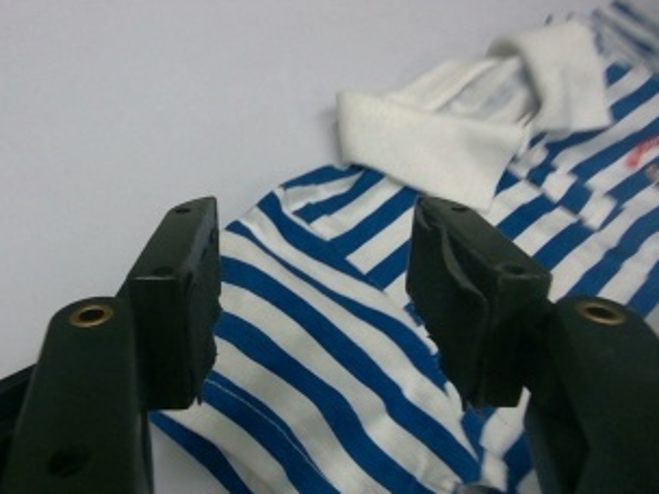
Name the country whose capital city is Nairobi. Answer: Nairobi is the capital of Kenya.
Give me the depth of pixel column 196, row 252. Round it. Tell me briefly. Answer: The depth of pixel column 196, row 252 is 3 inches.
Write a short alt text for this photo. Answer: A robot gripper's dark jaws are poised over a striped shirt lying on a pale surface.
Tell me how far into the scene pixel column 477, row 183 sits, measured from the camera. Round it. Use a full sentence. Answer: Pixel column 477, row 183 lies at roughly 9 inches from the camera.
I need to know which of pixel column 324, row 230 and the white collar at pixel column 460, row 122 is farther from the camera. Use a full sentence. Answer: Comparing the white collar at pixel column 460, row 122 and pixel column 324, row 230, the more distant object is the white collar at pixel column 460, row 122.
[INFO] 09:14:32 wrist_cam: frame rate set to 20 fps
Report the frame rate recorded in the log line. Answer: The frame rate recorded is 20 fps.
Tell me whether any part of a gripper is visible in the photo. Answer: Yes, two dark gripper jaws are visible.
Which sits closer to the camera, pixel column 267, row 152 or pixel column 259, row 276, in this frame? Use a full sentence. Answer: Between pixel column 267, row 152 and pixel column 259, row 276, the one more in the foreground is pixel column 259, row 276.
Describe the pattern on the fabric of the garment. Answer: The fabric has blue and white stripes.
